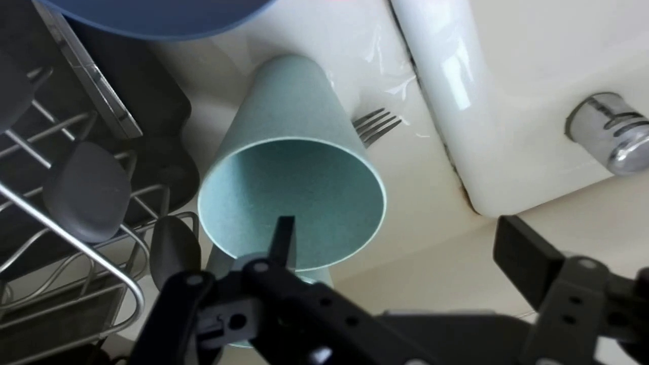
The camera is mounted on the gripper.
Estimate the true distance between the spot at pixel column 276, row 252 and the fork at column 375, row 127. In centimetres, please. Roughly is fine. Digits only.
19

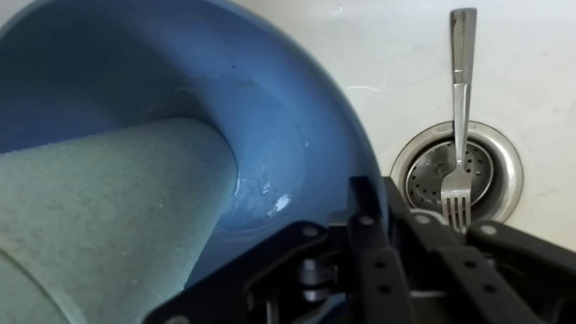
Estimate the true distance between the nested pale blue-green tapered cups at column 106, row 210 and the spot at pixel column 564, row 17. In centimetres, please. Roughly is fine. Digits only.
33

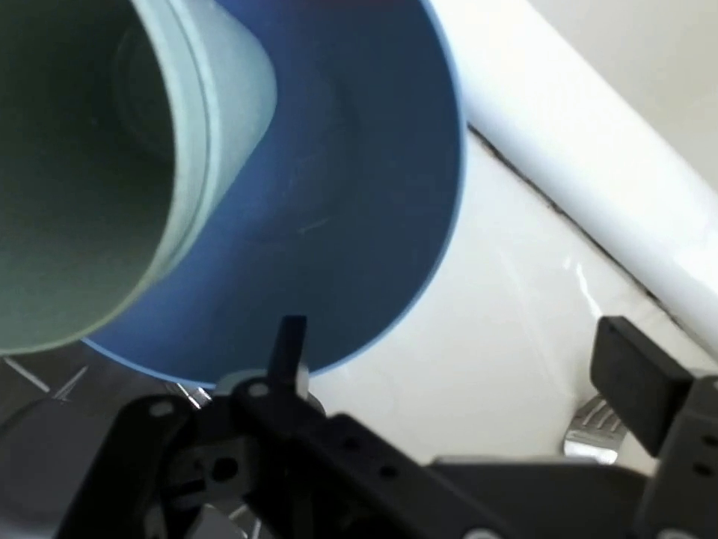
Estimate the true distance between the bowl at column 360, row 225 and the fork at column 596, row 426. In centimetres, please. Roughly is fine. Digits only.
15

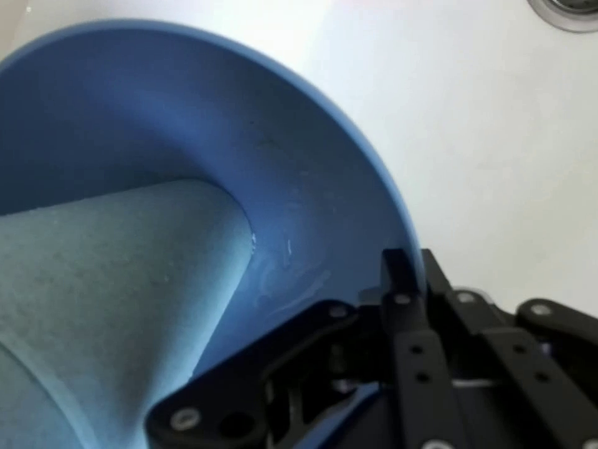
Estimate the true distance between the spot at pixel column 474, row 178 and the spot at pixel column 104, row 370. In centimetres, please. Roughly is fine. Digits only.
38

